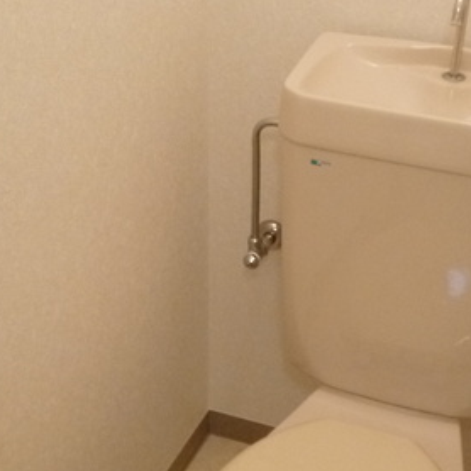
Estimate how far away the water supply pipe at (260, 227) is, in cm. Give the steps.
Edge pixels: (269, 118), (260, 264)
Real size ~ 24.3 cm
Size in the image = sqrt((269 - 260)**2 + (264 - 118)**2) = 146 px
Focal length ~ 960 px
Depth = focal length * real size / size in the image = 960 * 24.3 / 146 = 159.8 cm
